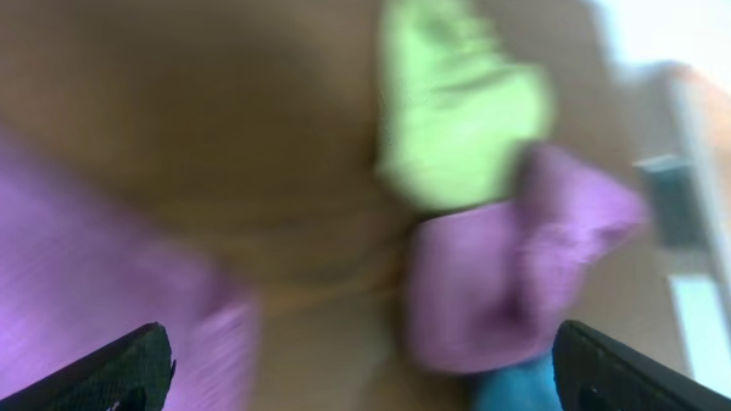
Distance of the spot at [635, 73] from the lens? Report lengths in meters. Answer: 0.680
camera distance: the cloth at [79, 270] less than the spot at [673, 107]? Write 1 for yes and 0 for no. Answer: 1
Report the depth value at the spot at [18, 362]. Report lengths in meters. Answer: 0.137
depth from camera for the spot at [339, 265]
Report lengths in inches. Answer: 9.2
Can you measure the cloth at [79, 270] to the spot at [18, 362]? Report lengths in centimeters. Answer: 3.6
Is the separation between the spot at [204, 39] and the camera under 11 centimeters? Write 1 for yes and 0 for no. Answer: 0
